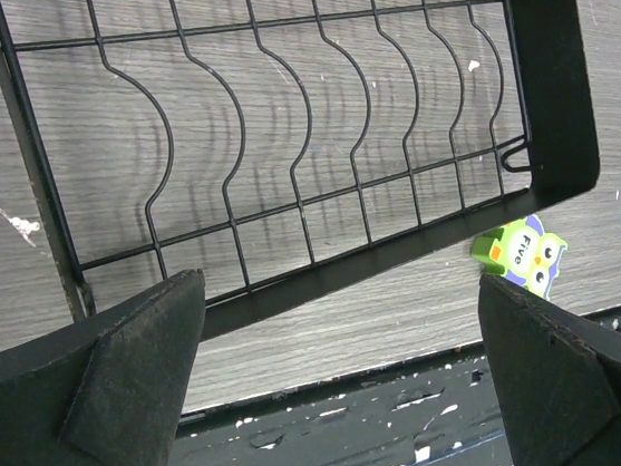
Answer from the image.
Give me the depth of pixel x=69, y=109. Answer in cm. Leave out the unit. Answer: 22.4
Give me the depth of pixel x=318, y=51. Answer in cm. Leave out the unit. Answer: 27.2
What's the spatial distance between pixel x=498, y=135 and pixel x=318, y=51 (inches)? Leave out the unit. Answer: 5.7
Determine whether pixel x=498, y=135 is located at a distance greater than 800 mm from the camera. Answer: no
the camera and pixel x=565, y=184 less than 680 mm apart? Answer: yes
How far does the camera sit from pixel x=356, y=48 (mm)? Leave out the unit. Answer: 281
